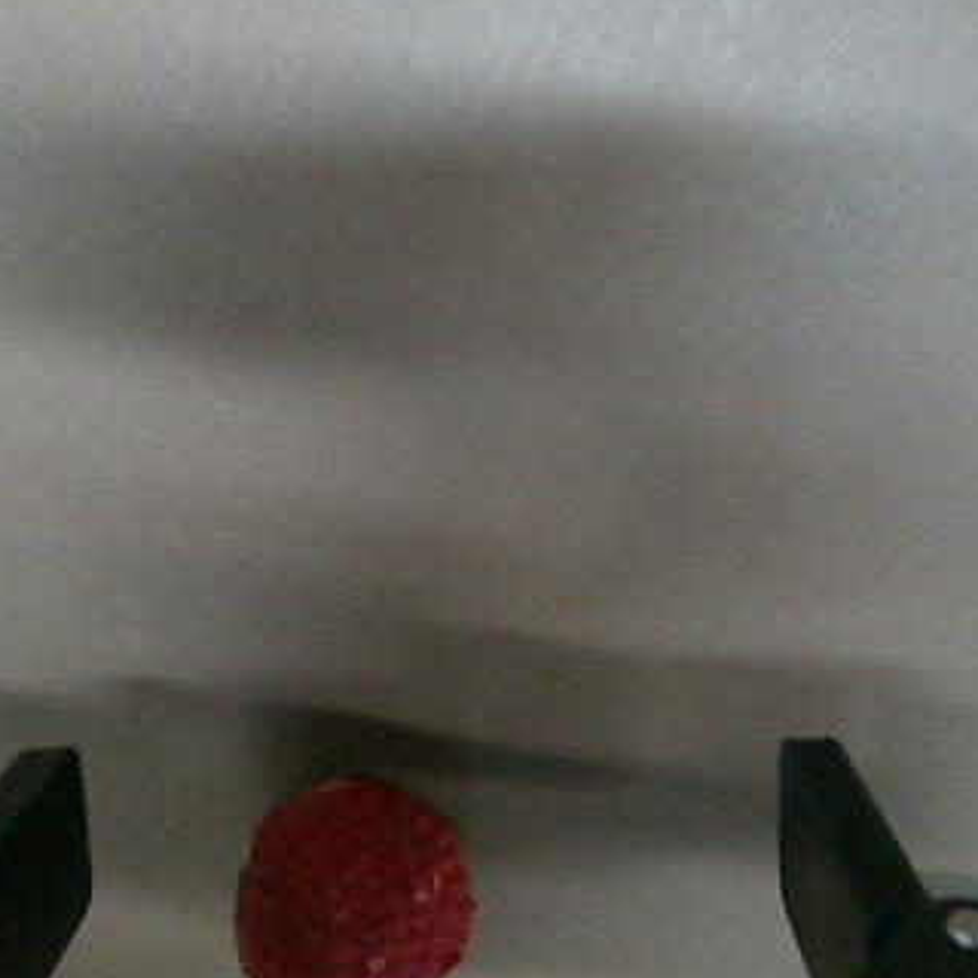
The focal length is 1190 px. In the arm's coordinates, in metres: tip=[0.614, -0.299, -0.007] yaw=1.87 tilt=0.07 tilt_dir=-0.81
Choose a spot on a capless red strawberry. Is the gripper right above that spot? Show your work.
Capless red strawberry: pixel (352, 909)
Spot straight below the gripper: (437, 786)
Gap right in the image: about -0.009 m
Gap up in the image: about -0.009 m
Image right, in the arm's axes = (cos(yaw), sin(yaw)) = (cos(1.87), sin(1.87)) = (-0.295, 0.956)
Image up, in the arm's axes = (-sin(yaw), cos(yaw)) = (-0.956, -0.295)
Move = gap right * image right + gap up * image up = -0.009 * (-0.295, 0.956) + (-0.009) * (-0.956, -0.295) = (0.011, -0.006) m
Target = tip + move = (0.614, -0.299) + (0.011, -0.006) = (0.625, -0.305) m
Distance to move = sqrt(0.011^2 + (-0.006)^2) = 0.013 m
Lined up (within 0.02 m)? 0.013 < 0.02, so yes
